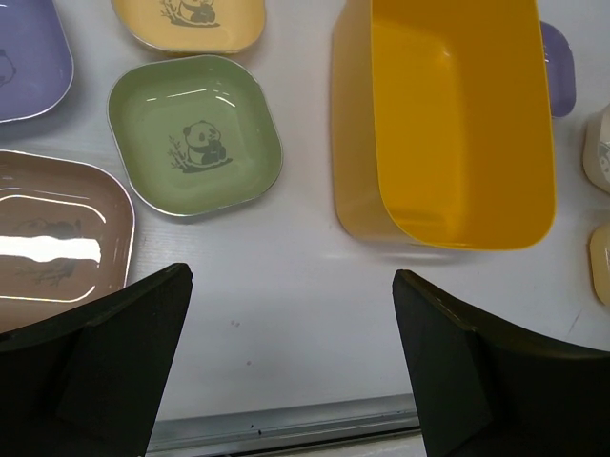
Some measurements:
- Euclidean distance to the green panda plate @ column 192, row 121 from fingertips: 27.5 cm
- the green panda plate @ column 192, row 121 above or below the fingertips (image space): above
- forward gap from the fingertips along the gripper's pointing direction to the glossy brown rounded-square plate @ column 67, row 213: 13.1 cm
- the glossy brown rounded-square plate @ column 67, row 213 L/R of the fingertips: left
